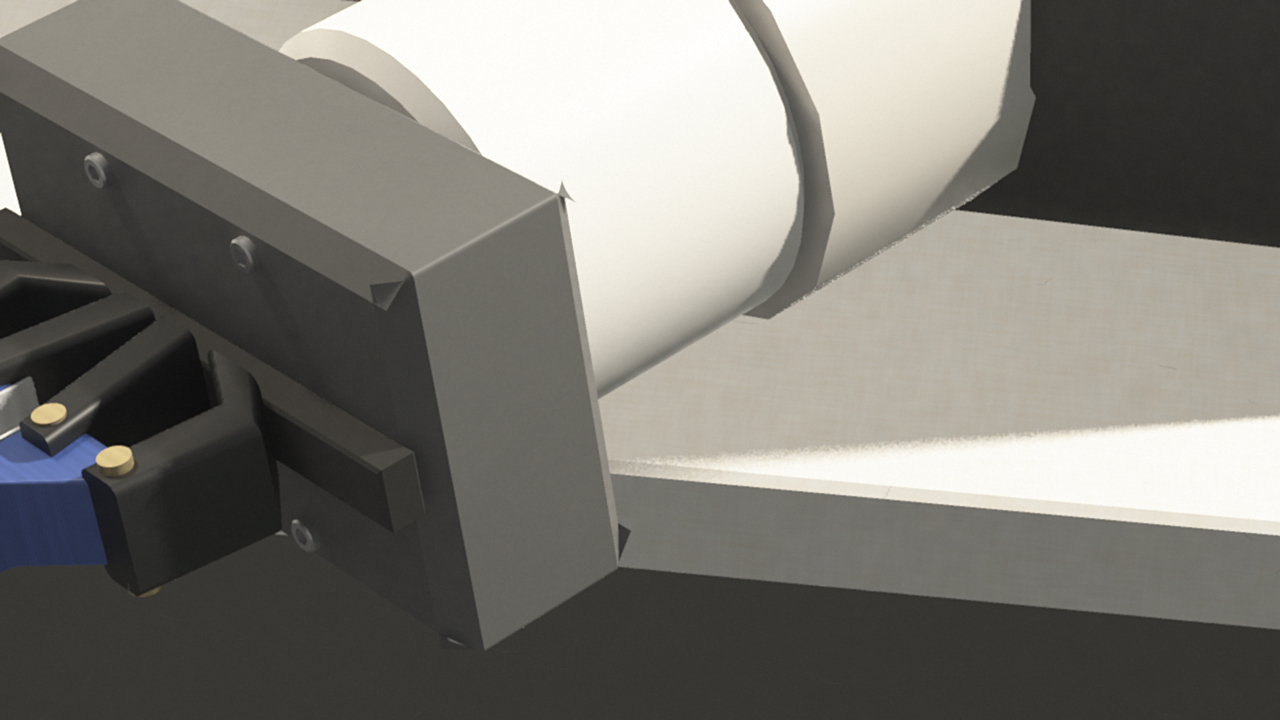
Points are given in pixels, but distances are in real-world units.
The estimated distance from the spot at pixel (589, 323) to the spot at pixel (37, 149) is 8.1 cm.
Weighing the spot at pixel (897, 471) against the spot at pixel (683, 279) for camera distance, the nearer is the spot at pixel (683, 279).
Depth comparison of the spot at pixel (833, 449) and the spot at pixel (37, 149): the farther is the spot at pixel (833, 449).
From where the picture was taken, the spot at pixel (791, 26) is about 54.7 cm away.
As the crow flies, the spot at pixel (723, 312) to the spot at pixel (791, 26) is 4.2 cm.
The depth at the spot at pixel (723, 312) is 56.0 cm.
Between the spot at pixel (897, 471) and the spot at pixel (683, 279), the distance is 28.4 cm.
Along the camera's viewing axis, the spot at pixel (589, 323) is 53.6 cm out.
